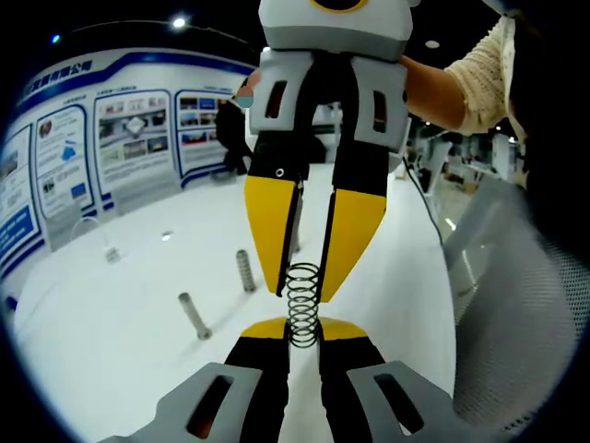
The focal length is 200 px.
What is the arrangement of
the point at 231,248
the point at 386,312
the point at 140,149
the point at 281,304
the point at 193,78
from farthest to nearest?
the point at 193,78
the point at 140,149
the point at 231,248
the point at 281,304
the point at 386,312

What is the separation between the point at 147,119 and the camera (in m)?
1.359

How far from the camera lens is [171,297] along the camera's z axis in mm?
218

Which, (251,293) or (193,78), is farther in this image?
(193,78)

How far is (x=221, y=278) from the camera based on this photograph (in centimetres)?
26.5

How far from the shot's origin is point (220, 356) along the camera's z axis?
147 mm

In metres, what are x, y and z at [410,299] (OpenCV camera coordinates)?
(0.138, 0.090, 0.200)

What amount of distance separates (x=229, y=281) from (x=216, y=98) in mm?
2709

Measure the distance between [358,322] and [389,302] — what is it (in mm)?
51

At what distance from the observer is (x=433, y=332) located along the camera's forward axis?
14.8 centimetres

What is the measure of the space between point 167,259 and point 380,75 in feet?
1.325

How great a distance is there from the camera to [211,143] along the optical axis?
86.36 inches

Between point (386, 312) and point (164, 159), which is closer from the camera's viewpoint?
point (386, 312)

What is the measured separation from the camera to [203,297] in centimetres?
22.5

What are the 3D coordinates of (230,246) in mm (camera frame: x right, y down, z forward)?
(-130, 39, 354)

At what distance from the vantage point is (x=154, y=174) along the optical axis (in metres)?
0.818

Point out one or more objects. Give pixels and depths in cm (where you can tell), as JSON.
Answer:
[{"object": "bare pin", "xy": [194, 317], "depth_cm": 15.3}, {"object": "thin coiled spring", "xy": [303, 305]}]

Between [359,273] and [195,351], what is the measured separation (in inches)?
9.04
